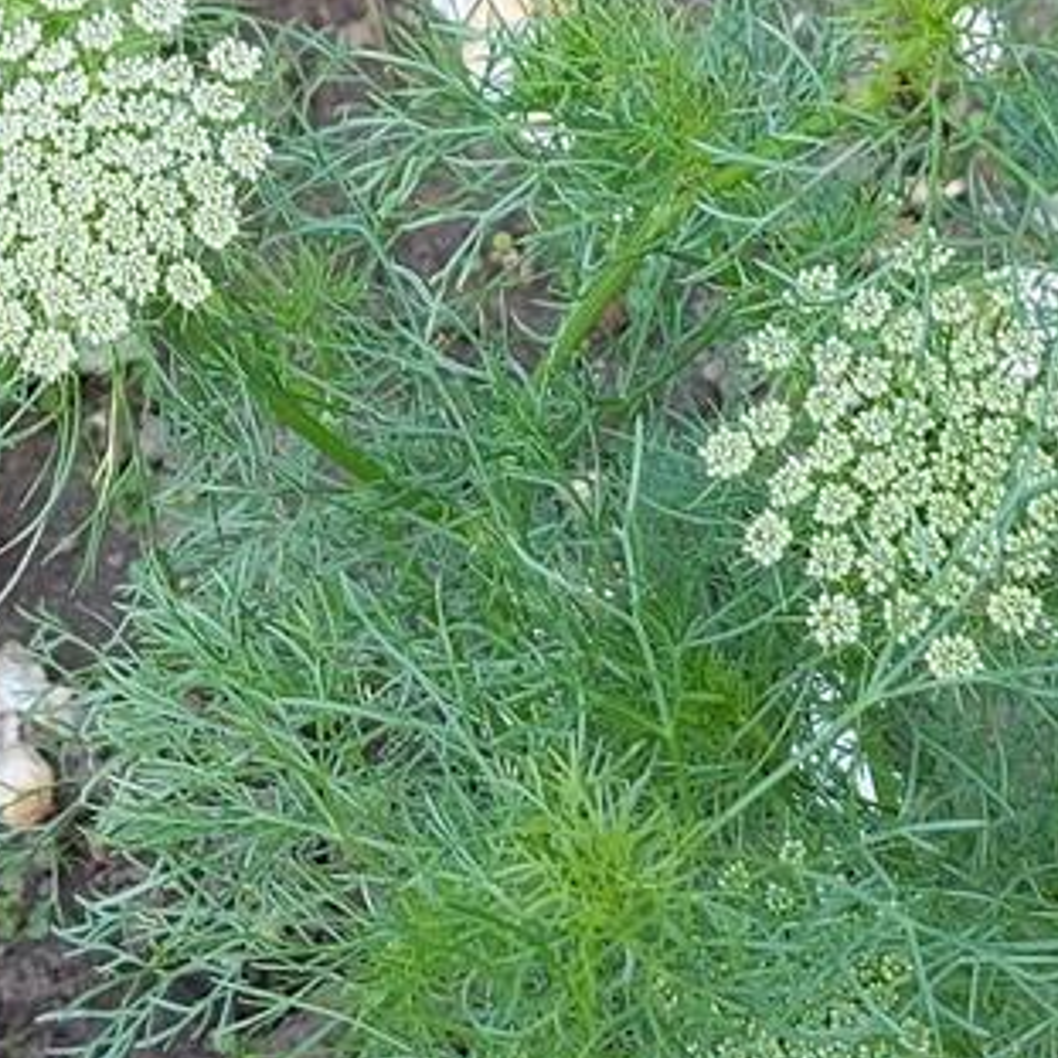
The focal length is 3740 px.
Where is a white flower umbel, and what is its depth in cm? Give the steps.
Position in the image: (933, 457)
Edge pixels: (804, 273), (1056, 627)
Apparent size = √((1056 − 804)² + (627 − 273)²) = 435 px
Physical size ≈ 7.1 cm
Depth = focal length × physical size ÷ apparent size = 3740 × 7.1 ÷ 435 = 61.0 cm
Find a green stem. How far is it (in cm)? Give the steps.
Position in the image: (675, 216)
Edge pixels: (539, 365), (893, 69)
Apparent size = √((893 − 539)² + (365 − 69)²) = 461 px
Physical size ≈ 8.0 cm
Depth = focal length × physical size ÷ apparent size = 3740 × 8.0 ÷ 461 = 64.9 cm
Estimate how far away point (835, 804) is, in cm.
68.5
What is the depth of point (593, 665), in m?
0.662
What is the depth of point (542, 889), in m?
0.623
